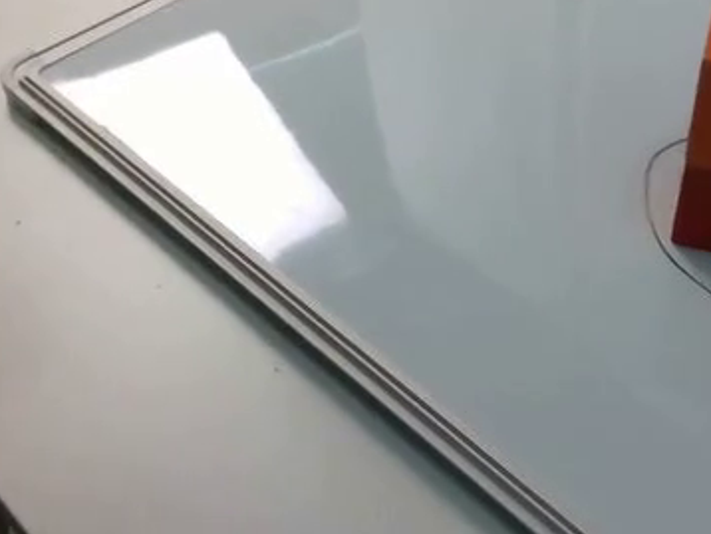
Camera-wise, point x=592, y=288 or point x=521, y=46, which is closer?
=> point x=592, y=288
camera to point x=308, y=489 longer than camera to point x=628, y=92? True or false?
=> False
Tell me the distance from the viewpoint to point x=485, y=278. Measure in cm. Number only.
=> 51.5
what is the distance from camera to point x=290, y=48 minus the distance to point x=376, y=203
Measure in cm. Number only.
=> 8.7
